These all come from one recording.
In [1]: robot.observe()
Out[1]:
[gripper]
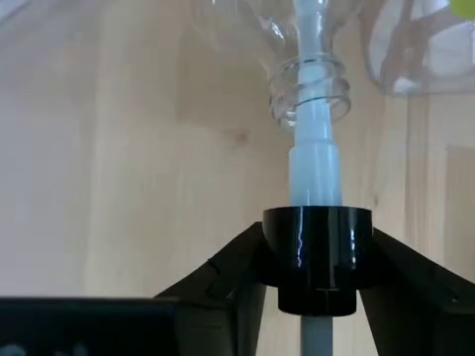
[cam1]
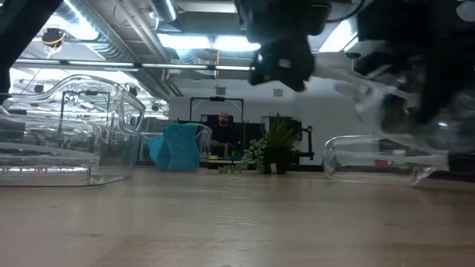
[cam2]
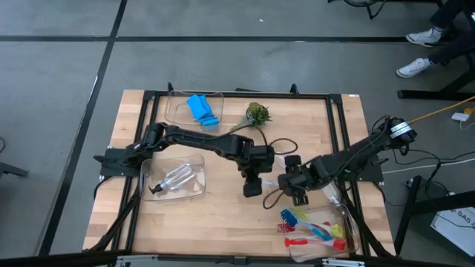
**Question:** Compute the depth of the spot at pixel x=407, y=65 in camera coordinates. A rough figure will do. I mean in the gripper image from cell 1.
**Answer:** Roughly 266 millimetres

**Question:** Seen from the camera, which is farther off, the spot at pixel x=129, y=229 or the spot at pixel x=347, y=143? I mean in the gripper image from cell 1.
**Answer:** The spot at pixel x=347, y=143

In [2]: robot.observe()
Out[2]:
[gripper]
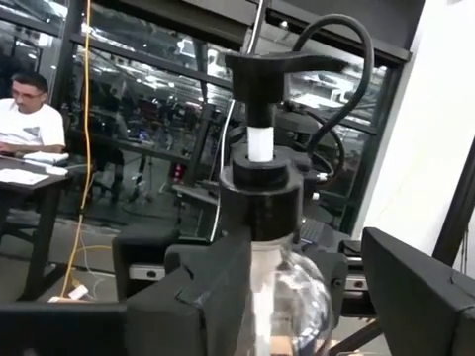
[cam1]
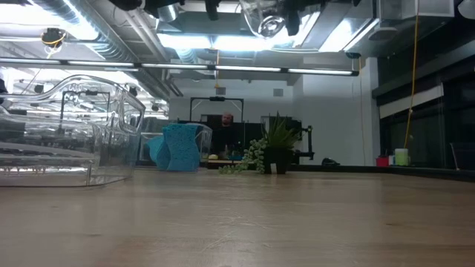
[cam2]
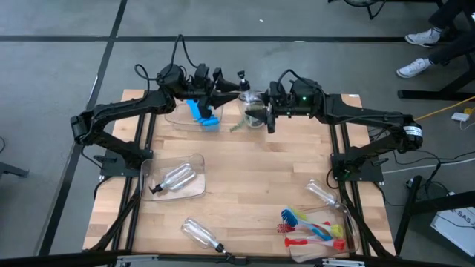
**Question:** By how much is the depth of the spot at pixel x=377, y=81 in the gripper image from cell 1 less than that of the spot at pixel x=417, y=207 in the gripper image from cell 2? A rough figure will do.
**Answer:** 2565 millimetres

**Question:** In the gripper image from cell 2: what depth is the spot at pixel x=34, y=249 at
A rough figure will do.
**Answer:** Roughly 2071 millimetres

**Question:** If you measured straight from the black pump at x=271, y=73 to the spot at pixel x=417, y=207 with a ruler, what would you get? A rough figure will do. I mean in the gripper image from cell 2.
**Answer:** Roughly 3199 millimetres

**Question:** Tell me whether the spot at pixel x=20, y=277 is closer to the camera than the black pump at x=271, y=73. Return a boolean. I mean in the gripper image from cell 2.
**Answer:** False

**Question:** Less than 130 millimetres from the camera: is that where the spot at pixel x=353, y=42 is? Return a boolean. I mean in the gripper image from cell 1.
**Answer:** False

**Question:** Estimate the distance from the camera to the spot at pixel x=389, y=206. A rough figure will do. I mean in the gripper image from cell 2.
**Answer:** Roughly 3058 millimetres

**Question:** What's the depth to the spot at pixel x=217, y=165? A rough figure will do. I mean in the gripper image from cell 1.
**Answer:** Roughly 222 millimetres

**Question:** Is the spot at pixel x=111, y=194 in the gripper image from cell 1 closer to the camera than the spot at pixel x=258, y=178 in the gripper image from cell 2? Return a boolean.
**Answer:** False

